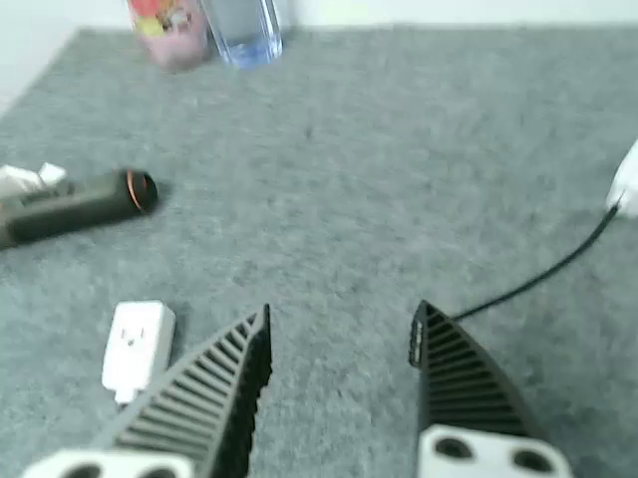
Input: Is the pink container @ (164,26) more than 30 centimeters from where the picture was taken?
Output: yes
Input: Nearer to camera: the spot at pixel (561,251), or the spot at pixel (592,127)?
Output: spot at pixel (561,251)
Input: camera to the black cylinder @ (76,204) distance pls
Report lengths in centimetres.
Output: 32.0
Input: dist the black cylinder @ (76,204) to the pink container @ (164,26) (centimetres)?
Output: 18.8
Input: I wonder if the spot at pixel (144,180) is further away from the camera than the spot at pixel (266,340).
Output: yes
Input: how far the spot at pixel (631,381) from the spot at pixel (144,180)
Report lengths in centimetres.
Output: 32.1
